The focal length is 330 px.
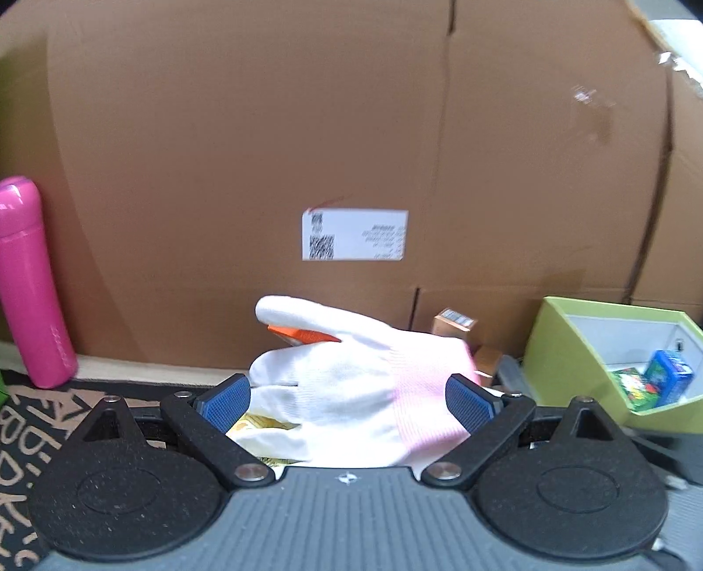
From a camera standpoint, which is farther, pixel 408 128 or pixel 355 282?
pixel 355 282

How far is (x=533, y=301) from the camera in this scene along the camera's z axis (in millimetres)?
308

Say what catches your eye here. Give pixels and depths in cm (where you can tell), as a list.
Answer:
- white glove [352,387]
- cardboard box [264,132]: 18.9 cm
- green bin [567,347]: 21.9 cm
- pink bottle [27,281]

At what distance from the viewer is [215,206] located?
20.9 cm

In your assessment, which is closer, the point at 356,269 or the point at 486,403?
the point at 486,403

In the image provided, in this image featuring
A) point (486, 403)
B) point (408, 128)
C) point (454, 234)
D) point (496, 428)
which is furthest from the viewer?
point (454, 234)

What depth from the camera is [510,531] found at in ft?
0.139

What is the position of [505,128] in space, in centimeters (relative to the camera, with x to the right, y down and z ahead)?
(11.7, -14.7, 21.0)

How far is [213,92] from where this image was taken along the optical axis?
16.5 cm

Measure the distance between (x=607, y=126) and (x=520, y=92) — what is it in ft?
0.410

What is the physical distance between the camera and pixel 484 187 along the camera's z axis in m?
0.237

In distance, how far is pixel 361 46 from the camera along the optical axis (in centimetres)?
16.5

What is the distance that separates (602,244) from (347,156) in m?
0.299

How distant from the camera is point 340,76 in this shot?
0.576 ft

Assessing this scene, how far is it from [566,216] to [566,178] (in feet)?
0.131

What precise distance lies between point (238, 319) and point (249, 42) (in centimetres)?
22.0

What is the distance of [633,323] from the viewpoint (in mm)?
277

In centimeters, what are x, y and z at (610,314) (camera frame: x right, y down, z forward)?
(27.2, 0.6, 27.2)
